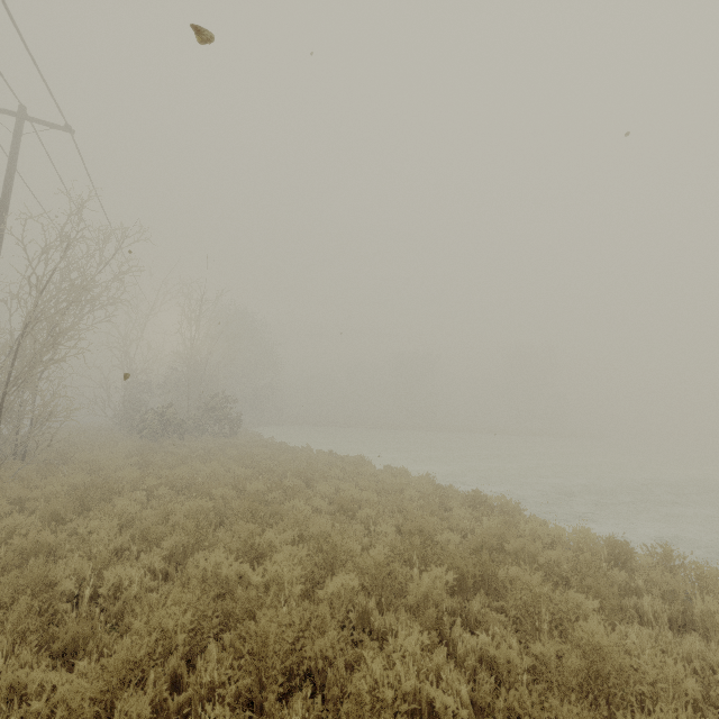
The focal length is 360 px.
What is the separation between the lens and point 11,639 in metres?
3.67

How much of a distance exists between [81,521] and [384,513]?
636cm

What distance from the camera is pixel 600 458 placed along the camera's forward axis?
2845cm

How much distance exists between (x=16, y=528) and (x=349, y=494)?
6674 mm

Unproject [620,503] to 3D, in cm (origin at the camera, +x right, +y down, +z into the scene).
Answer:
(900, 498, 1239)

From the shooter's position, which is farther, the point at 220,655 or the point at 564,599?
the point at 564,599

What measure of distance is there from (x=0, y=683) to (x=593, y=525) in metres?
11.8

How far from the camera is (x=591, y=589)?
4.93 meters

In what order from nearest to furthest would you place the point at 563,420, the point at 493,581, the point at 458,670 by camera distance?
the point at 458,670, the point at 493,581, the point at 563,420

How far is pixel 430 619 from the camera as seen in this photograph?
4.17 metres

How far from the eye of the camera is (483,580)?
527cm

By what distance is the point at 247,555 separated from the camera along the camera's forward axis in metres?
5.71

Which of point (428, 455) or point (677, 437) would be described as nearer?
point (428, 455)

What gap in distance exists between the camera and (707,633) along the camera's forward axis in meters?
4.71

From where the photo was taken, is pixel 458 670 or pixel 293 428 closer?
pixel 458 670

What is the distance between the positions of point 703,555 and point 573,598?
241 inches

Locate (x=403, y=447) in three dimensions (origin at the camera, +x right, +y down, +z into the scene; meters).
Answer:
(4.14, 8.23, 33.53)

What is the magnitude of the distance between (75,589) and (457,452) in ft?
95.0

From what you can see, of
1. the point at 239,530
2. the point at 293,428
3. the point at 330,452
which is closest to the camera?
the point at 239,530
